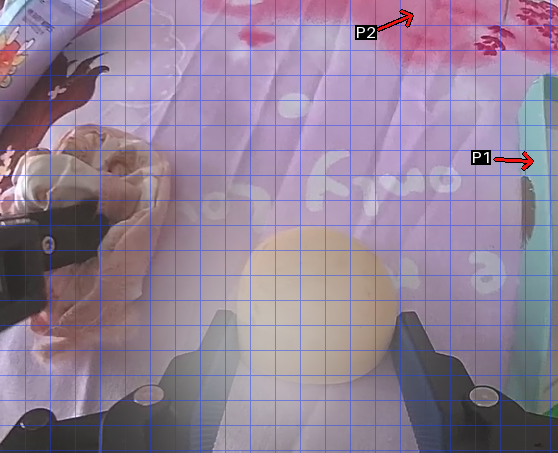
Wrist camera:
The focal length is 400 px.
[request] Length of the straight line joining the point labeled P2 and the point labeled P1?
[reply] 10.9 centimeters.
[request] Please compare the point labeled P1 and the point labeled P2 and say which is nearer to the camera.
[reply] The point labeled P1.
